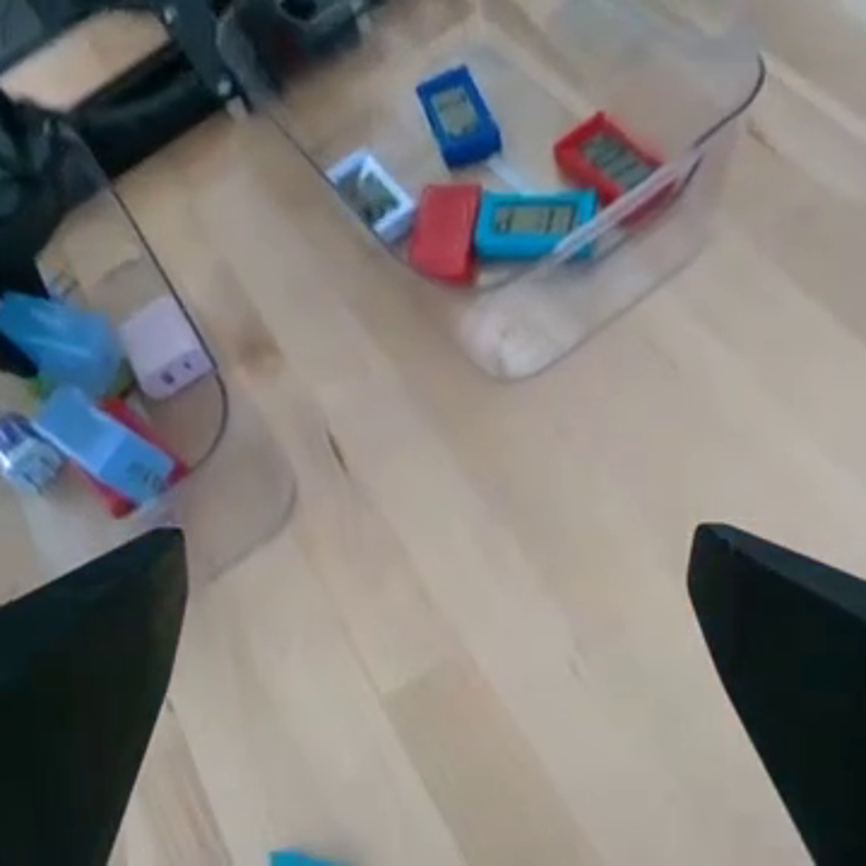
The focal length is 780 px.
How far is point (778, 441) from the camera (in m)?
0.358
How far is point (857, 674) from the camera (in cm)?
7.5
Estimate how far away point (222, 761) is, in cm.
37.2
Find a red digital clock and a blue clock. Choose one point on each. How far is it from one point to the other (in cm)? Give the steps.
Red digital clock: pixel (604, 159), depth ≈ 43.0 cm
Blue clock: pixel (460, 119), depth ≈ 47.1 cm
Gap in the image plane ≈ 8.5 cm
Depth gap = 47.1 - 43.0 = 4.1 cm
Distance = √(gap in the image plane² + depth gap²) = √(8.5² + 4.1²) = 9.4 cm
